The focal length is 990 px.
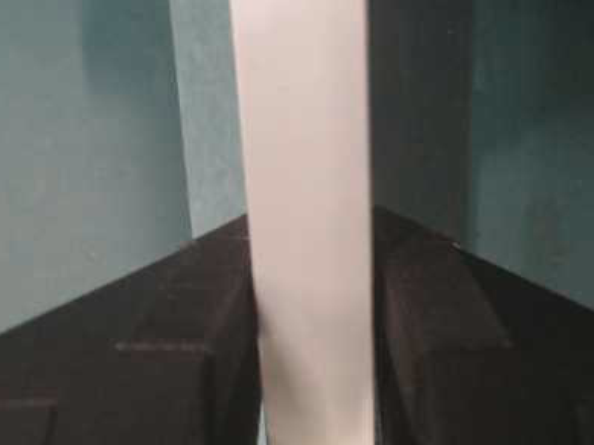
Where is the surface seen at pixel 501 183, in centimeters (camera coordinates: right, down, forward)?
(3.7, -0.7, 17.7)

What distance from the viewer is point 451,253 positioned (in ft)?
0.407

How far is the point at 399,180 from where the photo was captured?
0.178 meters

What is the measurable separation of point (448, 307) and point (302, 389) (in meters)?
0.031

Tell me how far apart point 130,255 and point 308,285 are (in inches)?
2.99

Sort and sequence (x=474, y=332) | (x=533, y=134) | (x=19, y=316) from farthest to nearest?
1. (x=19, y=316)
2. (x=533, y=134)
3. (x=474, y=332)

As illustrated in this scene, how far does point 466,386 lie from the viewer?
0.278ft

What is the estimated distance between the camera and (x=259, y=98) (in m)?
0.111

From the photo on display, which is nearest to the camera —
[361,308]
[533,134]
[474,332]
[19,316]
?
[474,332]

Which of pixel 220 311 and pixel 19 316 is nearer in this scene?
pixel 220 311

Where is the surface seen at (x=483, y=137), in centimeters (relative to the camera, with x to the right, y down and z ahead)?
(3.3, -1.5, 17.3)

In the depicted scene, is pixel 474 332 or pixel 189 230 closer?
pixel 474 332

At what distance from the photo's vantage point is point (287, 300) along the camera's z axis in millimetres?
122

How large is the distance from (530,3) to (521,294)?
0.072 meters

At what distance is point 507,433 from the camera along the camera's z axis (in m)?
0.079

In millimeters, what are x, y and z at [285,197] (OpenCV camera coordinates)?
(-1, -3, 116)

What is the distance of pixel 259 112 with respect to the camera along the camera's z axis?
112 millimetres

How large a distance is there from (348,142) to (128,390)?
4.2cm

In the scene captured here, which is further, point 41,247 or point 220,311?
point 41,247

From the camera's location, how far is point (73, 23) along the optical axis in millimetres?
167

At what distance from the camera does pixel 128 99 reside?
17.4cm

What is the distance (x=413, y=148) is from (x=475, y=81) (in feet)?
0.053
